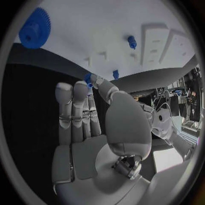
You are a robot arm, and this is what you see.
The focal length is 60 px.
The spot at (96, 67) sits 16.6 centimetres from the camera.
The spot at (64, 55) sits 10.0 centimetres from the camera.
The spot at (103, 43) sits 9.0 centimetres from the camera.
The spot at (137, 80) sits 27.0 centimetres from the camera.
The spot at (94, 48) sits 10.1 centimetres from the camera.
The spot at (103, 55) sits 12.1 centimetres from the camera.
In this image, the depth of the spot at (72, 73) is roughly 18.3 centimetres.
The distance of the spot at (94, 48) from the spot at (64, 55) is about 7.0 centimetres.
